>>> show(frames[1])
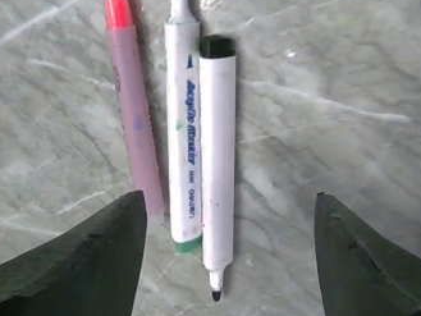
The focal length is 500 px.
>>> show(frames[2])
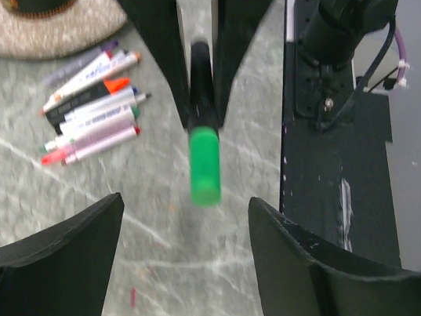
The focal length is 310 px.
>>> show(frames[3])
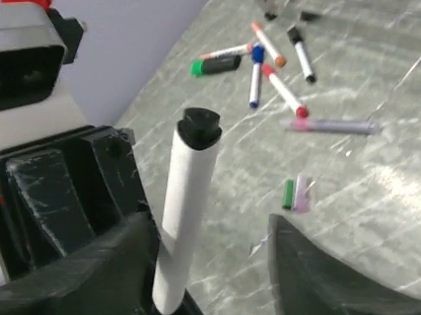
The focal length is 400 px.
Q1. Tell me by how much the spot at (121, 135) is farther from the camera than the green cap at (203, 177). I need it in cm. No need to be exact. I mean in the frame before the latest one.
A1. 18 centimetres

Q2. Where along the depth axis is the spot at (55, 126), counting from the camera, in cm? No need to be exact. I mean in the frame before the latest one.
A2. 33 centimetres

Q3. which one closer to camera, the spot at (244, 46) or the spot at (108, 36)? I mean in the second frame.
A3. the spot at (244, 46)

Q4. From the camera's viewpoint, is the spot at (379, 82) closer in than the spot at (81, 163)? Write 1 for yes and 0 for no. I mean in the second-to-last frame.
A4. 0

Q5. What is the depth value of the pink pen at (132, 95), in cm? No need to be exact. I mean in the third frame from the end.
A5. 19 centimetres

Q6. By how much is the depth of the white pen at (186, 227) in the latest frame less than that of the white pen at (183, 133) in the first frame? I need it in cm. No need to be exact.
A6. 6 centimetres

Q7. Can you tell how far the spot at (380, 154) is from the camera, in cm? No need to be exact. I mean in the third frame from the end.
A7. 17 centimetres

